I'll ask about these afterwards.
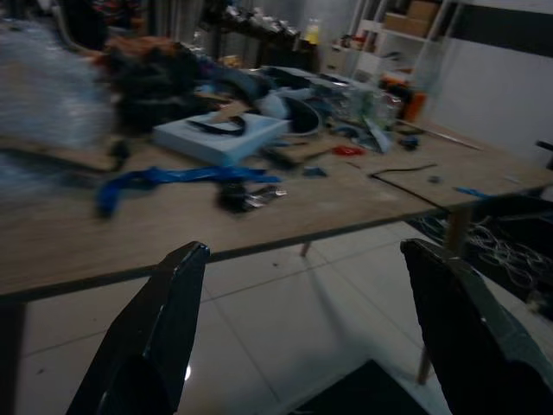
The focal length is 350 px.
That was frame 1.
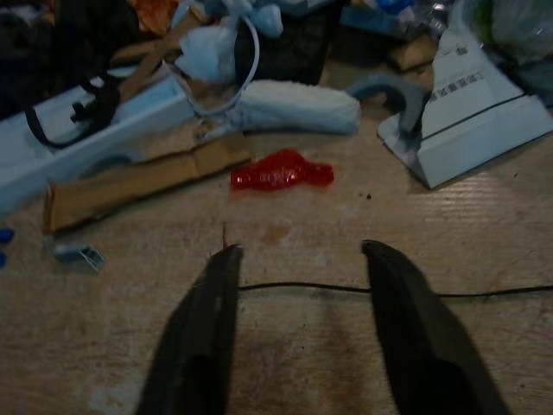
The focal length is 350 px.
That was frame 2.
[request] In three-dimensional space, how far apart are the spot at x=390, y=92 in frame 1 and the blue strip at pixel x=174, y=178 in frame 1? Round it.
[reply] About 75 cm, straight-line.
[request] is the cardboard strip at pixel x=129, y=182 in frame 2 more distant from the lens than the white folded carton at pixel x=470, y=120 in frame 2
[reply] Yes
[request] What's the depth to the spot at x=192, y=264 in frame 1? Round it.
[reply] Roughly 9 cm.
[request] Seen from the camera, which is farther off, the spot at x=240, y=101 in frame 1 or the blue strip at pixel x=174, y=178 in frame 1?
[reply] I think the spot at x=240, y=101 in frame 1.
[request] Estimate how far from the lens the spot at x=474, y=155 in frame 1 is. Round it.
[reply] Around 79 cm.
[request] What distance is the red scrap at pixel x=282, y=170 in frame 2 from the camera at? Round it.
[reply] Close to 21 cm.
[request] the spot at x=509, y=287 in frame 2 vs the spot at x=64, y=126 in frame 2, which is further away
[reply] The spot at x=64, y=126 in frame 2, I'd say.
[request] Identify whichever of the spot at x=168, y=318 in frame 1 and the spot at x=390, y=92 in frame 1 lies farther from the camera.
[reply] The spot at x=390, y=92 in frame 1 is further.
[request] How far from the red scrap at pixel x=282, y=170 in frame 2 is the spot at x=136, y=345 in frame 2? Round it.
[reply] About 12 cm, straight-line.
